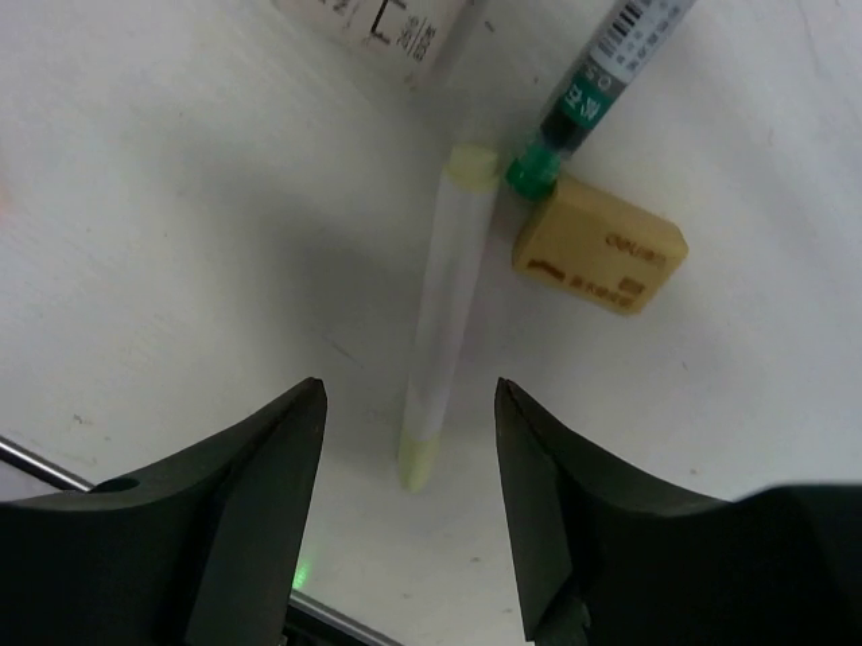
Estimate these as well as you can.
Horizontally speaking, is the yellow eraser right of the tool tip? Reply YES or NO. YES
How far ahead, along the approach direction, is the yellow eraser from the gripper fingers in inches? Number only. 0.2
